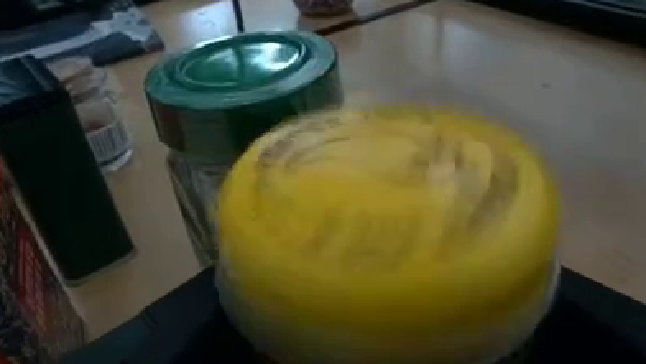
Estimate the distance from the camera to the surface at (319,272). 6.4 cm
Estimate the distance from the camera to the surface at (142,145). 32.0 cm
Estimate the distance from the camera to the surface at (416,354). 6.3 cm
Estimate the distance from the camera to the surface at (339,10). 48.2 cm
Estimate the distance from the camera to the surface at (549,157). 26.1 cm
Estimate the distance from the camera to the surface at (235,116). 10.7 cm
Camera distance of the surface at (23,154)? 19.4 cm
